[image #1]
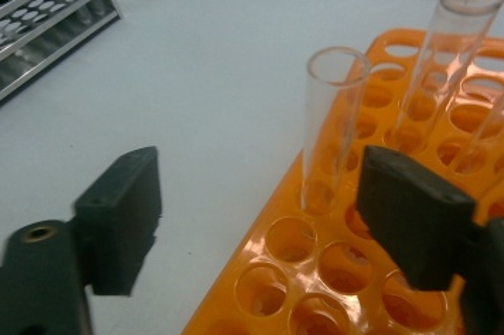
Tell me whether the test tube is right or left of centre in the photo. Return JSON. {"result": "right"}
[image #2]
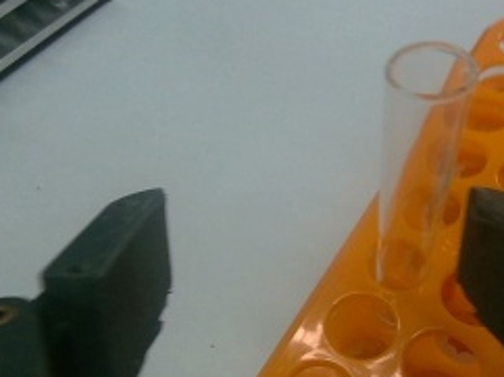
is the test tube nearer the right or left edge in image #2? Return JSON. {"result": "right"}
